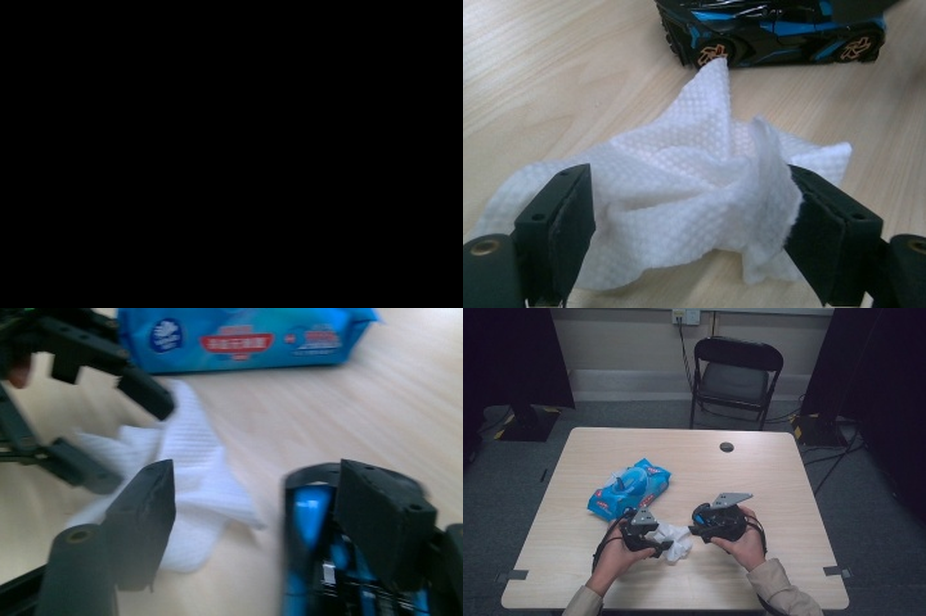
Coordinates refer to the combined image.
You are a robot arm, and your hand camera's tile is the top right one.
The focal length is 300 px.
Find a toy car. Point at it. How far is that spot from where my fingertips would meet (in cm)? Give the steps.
Where the fingertips would meet: pixel (679, 183), depth: about 11.2 cm
Toy car: pixel (774, 32), depth: about 15.8 cm
Forward = object depth - fingertip depth = 15.8 - 11.2 = 4.6 cm
Right of the fingertips: about 5.5 cm
Down from the fingertips: about -7.7 cm
Total distance = sqrt(forward^2 + right^2 + down^2) = sqrt(4.6^2 + 5.5^2 + (-7.7)^2) = 10.5 cm
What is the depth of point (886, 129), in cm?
16.2
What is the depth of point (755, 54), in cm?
16.7
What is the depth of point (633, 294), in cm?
11.1
